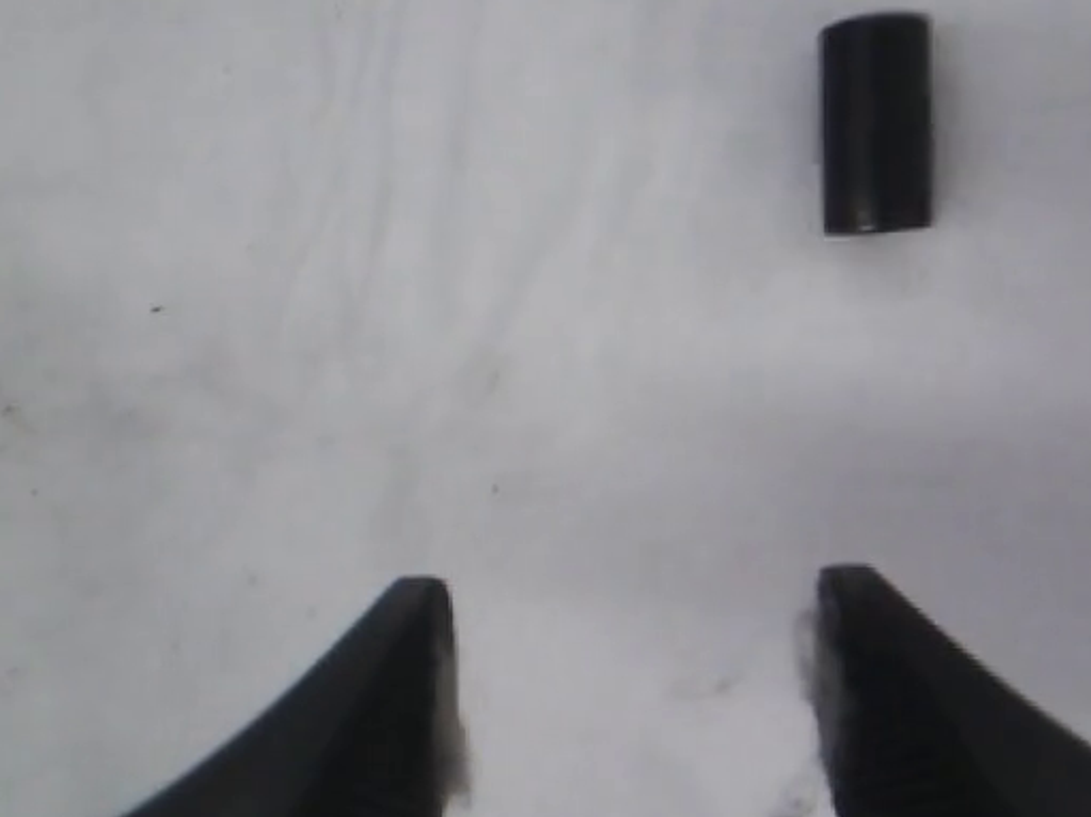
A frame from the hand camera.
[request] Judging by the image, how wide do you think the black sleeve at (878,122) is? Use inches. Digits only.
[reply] 0.7
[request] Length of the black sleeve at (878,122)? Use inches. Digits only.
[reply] 1.4
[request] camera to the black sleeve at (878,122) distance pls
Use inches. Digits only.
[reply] 6.8
